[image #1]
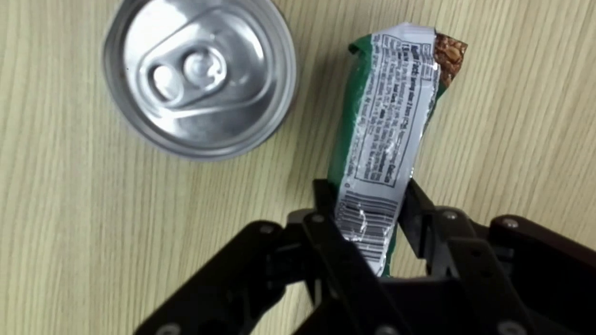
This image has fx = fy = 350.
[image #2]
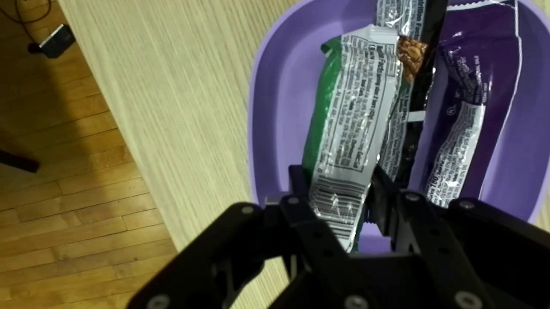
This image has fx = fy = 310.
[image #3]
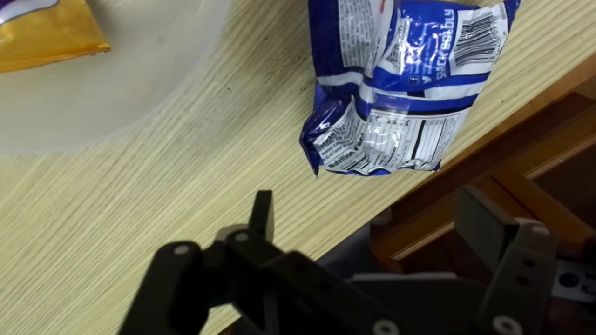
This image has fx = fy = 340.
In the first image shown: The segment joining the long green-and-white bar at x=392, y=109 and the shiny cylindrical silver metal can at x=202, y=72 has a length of 78 millimeters.
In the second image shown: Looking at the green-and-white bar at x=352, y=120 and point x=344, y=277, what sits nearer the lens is point x=344, y=277.
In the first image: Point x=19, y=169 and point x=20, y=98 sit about 42 millimeters from each other.
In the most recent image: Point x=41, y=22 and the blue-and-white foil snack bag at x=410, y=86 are 192 millimeters apart.
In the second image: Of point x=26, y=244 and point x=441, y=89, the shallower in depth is point x=441, y=89.
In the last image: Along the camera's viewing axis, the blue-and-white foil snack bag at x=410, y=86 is 200 millimeters out.
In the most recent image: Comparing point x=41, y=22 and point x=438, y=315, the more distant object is point x=41, y=22.
